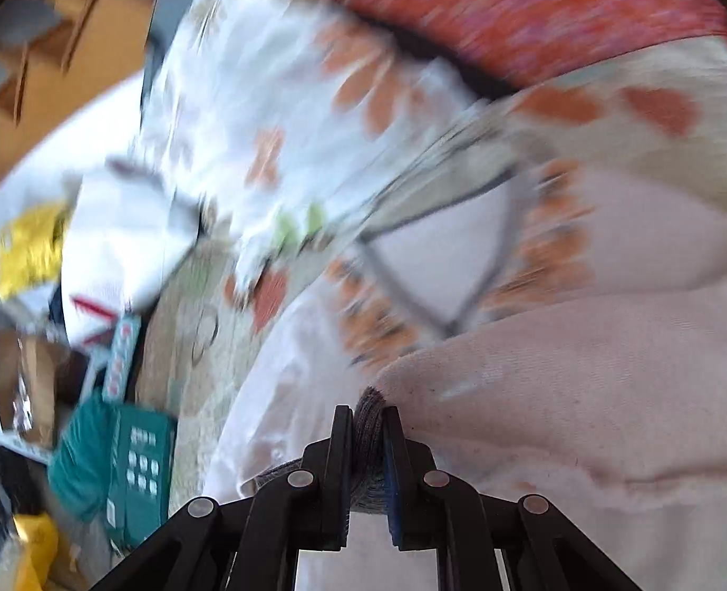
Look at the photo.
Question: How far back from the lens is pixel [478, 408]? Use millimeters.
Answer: 127 millimeters

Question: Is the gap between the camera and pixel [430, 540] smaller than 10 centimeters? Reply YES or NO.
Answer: YES

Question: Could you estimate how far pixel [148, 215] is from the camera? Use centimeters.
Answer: 55.2 centimeters

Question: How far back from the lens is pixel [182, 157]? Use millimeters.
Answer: 385 millimeters

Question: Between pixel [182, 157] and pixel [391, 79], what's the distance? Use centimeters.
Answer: 30.9 centimeters

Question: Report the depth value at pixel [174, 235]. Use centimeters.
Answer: 58.2 centimeters

